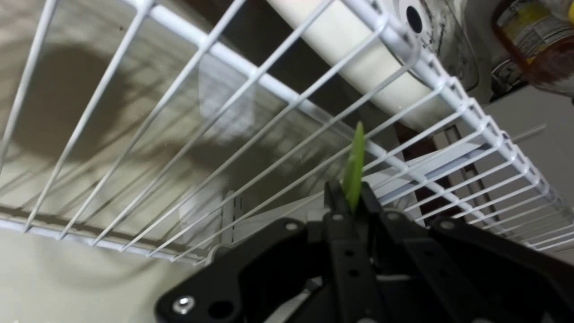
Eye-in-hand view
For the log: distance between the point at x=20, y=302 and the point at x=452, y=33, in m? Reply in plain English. That's roughly 0.534 metres.
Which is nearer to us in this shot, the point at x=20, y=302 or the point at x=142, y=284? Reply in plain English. The point at x=20, y=302 is nearer the lens.
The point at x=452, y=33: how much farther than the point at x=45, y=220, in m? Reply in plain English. 0.118 metres more distance.
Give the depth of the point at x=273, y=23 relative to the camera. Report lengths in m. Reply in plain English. About 0.781 metres from the camera.
